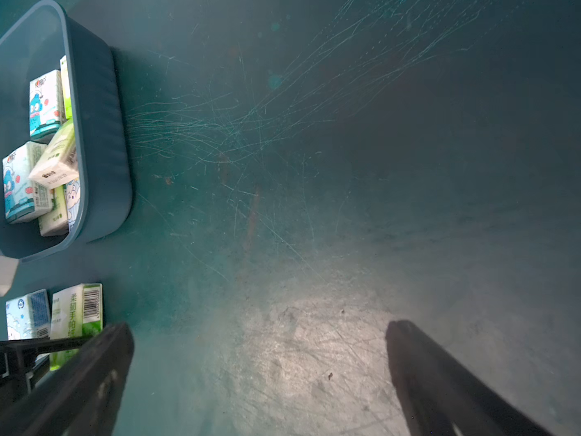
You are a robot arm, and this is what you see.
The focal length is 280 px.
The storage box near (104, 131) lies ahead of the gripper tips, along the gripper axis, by twenty-two centimetres.
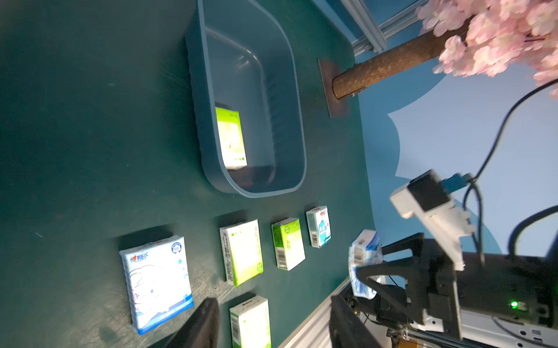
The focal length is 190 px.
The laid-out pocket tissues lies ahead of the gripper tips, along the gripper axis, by seven centimetres.
